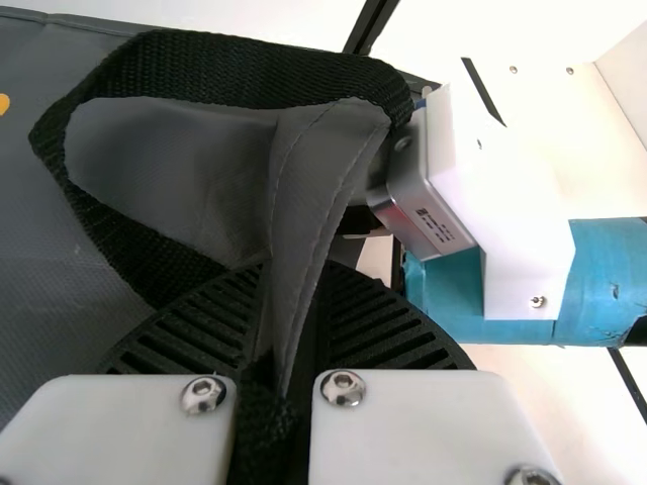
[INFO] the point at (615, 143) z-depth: 61.6 centimetres.
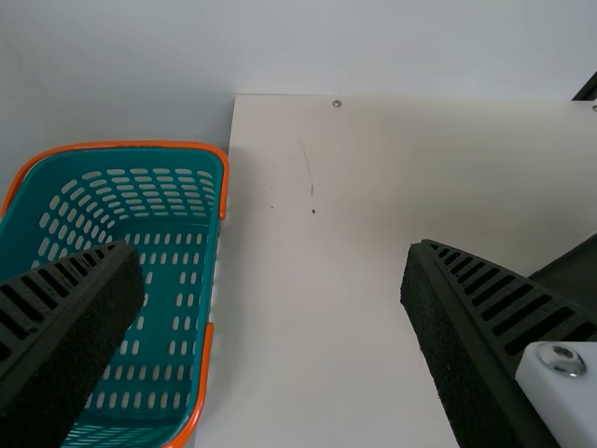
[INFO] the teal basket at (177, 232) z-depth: 64.1 centimetres.
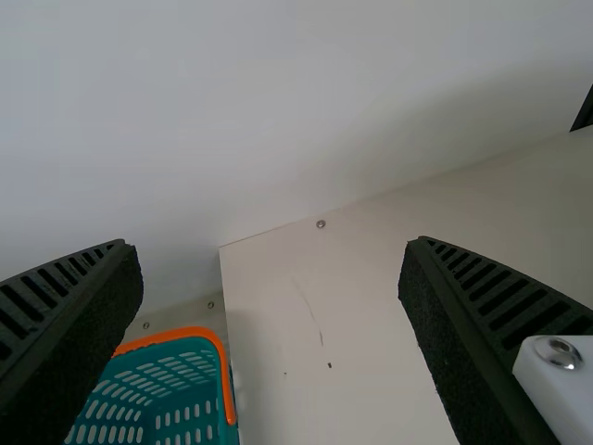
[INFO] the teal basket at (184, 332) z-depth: 47.6 centimetres.
